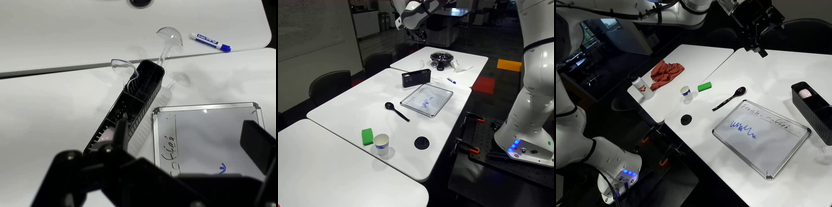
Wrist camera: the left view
Guess how far point (133, 39) is from the lens.
(A) 64 centimetres
(B) 29 centimetres
(C) 43 centimetres
(D) 96 centimetres
-> (A) 64 centimetres
Which has more distance from the camera: point (238, 178) or point (39, 135)?
(A) point (39, 135)
(B) point (238, 178)
-> (A) point (39, 135)
How far does the camera sit from the black cutlery holder at pixel (147, 106)?
(A) 100 centimetres
(B) 52 centimetres
(C) 14 centimetres
(D) 27 centimetres
-> (B) 52 centimetres
i need the depth for point (18, 115)
(A) 30 centimetres
(B) 15 centimetres
(C) 8 centimetres
(D) 59 centimetres
-> (D) 59 centimetres
the depth at point (19, 126)?
(A) 265 centimetres
(B) 124 centimetres
(C) 58 centimetres
-> (C) 58 centimetres
What is the true 3D distance from the black cutlery holder at pixel (147, 106) to point (19, 126)?
(A) 149 centimetres
(B) 35 centimetres
(C) 305 centimetres
(D) 73 centimetres
-> (B) 35 centimetres
distance from camera to point (72, 54)?
(A) 64 centimetres
(B) 90 centimetres
-> (A) 64 centimetres
